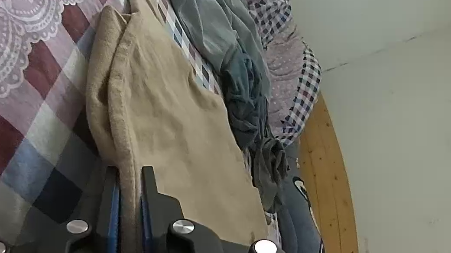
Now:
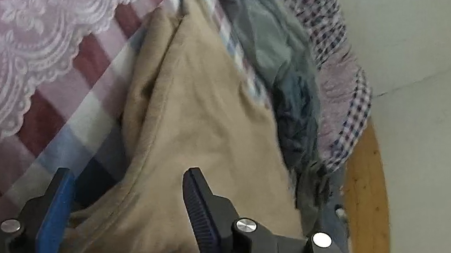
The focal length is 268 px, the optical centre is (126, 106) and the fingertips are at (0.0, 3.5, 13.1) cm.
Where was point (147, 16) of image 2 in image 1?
[95, 16]
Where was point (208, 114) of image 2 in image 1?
[162, 109]
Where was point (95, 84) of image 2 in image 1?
[47, 94]
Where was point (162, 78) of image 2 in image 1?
[115, 79]
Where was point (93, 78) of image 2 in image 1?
[45, 88]
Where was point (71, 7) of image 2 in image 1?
[18, 15]
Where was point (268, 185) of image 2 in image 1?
[224, 169]
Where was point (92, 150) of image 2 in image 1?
[52, 162]
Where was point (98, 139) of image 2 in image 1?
[56, 150]
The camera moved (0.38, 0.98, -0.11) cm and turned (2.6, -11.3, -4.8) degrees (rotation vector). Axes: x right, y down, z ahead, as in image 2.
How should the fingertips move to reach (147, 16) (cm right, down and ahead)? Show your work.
Match in image 1: (95, 16)
Lens distortion: small
Without the rotation = (95, 16) rotated by (-2.6, 11.3, 4.8) degrees = (155, 29)
Parallax in y = 29 - 16 = 13 px
Pixels from centre = 29 - 106 = -77 px
Depth = (focal length · move down - pixels from centre · move ahead) / parallax = (268 · 0.98 - (-77) · (-0.11)) / 13 = (262.64 - 8.47) / 13 = 254.17 / 13 = 19.6 cm
Right of the camera ≈ 1.6 cm
Down from the camera ≈ -6.9 cm
Offset = (right, down, depth) - fingertips = (1.6, -6.9, 19.6) - (0.0, 3.5, 13.1) = (1.6, -10.4, 6.5) cm
Would the fingertips close on that exact spot? no
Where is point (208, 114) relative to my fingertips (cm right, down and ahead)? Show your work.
Match in image 1: (162, 109)
Lens distortion: small
Without the rotation = (162, 109) rotated by (-2.6, 11.3, 4.8) degrees = (217, 127)
Parallax in y = 127 - 114 = 13 px
Pixels from centre = 127 - 106 = 21 px
Depth = (focal length · move down - pixels from centre · move ahead) / parallax = (268 · 0.98 - 21 · (-0.11)) / 13 = (262.64 - (-2.31)) / 13 = 264.95 / 13 = 20.4 cm
Right of the camera ≈ 6.5 cm
Down from the camera ≈ 0.6 cm
Offset = (right, down, depth) - fingertips = (6.5, 0.6, 20.4) - (0.0, 3.5, 13.1) = (6.5, -2.9, 7.3) cm
Would the fingertips close on that exact spot? no
